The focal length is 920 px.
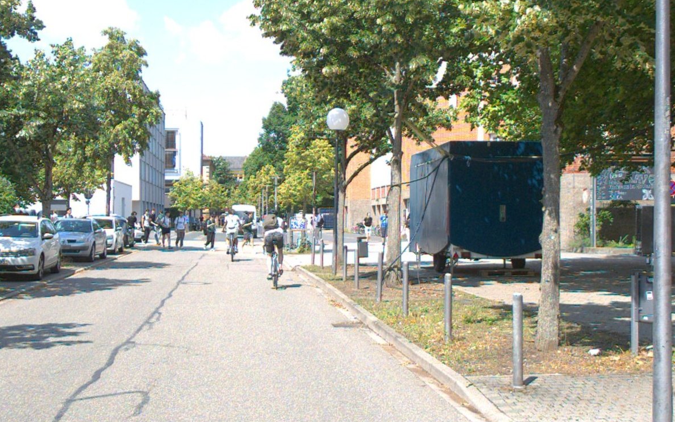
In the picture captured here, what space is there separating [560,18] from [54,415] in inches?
209

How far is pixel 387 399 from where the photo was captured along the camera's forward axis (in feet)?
26.0

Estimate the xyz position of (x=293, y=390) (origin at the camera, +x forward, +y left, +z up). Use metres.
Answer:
(8.22, 0.39, -1.52)

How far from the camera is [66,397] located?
7.77 m

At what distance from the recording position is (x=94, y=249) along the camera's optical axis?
30223mm

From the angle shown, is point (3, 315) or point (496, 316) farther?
point (3, 315)

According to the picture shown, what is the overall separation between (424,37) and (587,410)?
11210 mm

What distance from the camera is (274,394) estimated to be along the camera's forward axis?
312 inches

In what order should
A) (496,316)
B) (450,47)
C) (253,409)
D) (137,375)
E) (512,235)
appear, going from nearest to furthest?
(253,409) → (137,375) → (496,316) → (450,47) → (512,235)

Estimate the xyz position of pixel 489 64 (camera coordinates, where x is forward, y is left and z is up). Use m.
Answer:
(18.01, -2.90, 2.67)

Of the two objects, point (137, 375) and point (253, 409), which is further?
point (137, 375)

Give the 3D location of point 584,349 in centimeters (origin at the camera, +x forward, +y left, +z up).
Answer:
(973, -253, -136)

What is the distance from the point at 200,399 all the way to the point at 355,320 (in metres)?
6.80

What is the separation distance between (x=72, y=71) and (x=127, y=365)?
61.6ft

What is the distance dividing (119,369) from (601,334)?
555 cm

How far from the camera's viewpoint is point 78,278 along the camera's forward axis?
22800 mm

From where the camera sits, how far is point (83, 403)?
7.39 meters

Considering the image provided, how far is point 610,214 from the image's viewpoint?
39.3 m

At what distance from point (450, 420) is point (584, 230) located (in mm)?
33324

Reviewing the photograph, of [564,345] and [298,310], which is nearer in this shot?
[564,345]

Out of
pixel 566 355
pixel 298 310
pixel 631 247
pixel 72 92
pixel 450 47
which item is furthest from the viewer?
pixel 631 247

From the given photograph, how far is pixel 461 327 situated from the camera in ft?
40.0

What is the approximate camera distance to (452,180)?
848 inches
